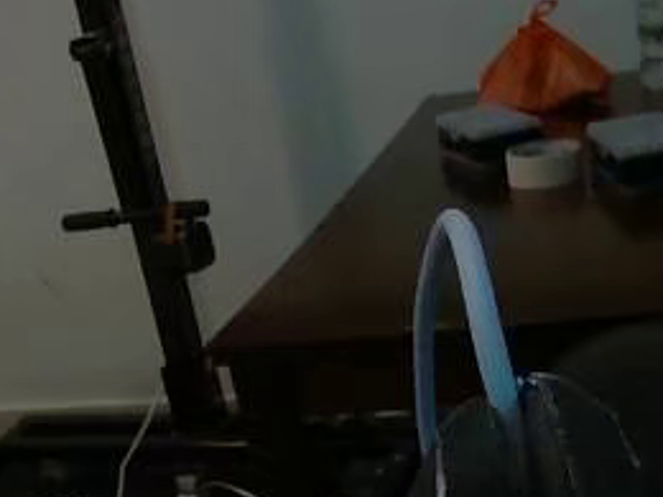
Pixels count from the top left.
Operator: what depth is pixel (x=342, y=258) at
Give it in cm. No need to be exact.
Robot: Pixel (x=342, y=258) sits about 85 centimeters away.
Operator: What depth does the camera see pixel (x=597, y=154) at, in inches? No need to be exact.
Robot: Approximately 38 inches.
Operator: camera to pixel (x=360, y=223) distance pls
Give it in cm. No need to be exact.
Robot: Roughly 92 centimeters from the viewpoint.
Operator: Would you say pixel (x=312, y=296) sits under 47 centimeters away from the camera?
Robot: no
